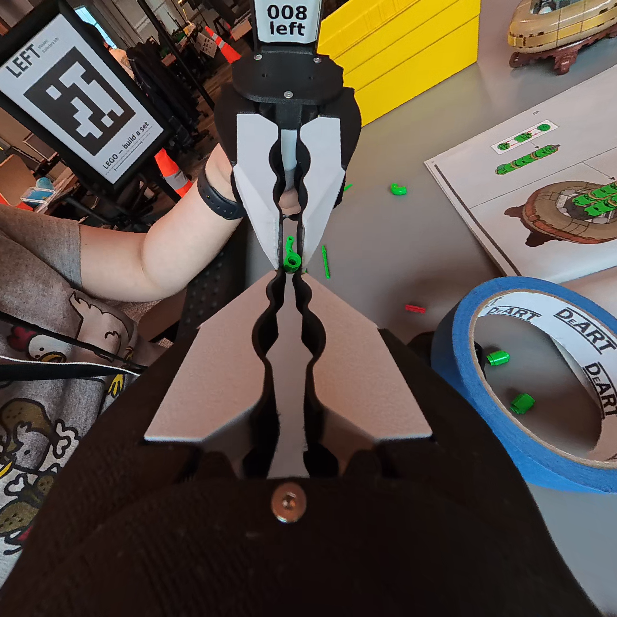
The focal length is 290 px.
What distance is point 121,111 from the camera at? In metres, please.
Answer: Roughly 0.671 m.
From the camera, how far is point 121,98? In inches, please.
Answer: Roughly 26.1 in.
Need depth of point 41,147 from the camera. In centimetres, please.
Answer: Roughly 363.0 cm.
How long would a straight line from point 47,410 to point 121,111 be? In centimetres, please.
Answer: Roughly 73.0 cm.
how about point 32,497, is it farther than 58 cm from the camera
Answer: No.
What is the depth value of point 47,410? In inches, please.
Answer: Roughly 10.6 in.
